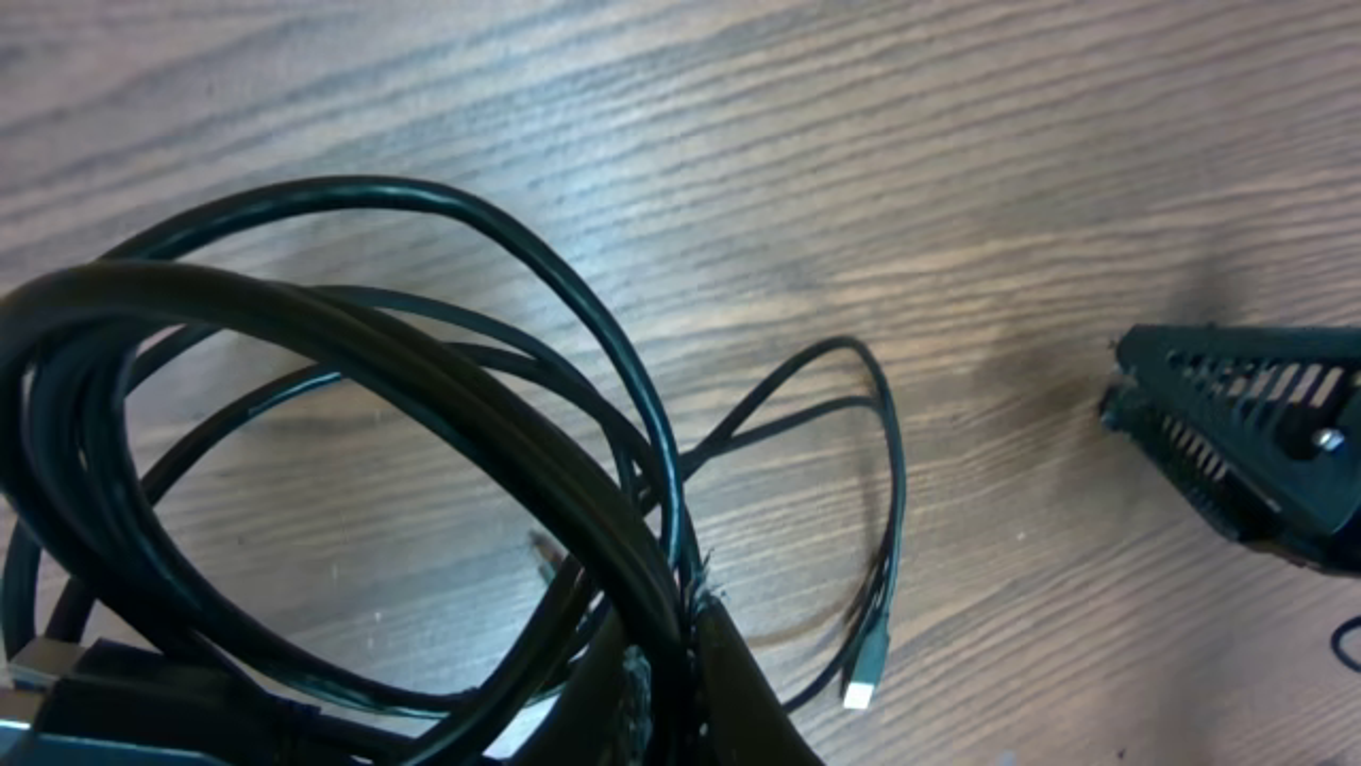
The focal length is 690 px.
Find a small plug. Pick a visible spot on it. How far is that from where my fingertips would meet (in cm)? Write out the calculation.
Where the fingertips would meet: pixel (675, 628), depth: about 9.5 cm
Small plug: pixel (872, 658), depth: about 31.4 cm
Forward = object depth - fingertip depth = 31.4 - 9.5 = 21.9 cm
Right of the fingertips: about 8.8 cm
Down from the fingertips: about 9.2 cm
Straight-line distance = sqrt(forward^2 + right^2 + down^2) = sqrt(21.9^2 + 8.8^2 + 9.2^2) = 25.3 cm
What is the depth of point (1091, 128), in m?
0.311
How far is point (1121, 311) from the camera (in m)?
0.331
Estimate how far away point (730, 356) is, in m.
0.277
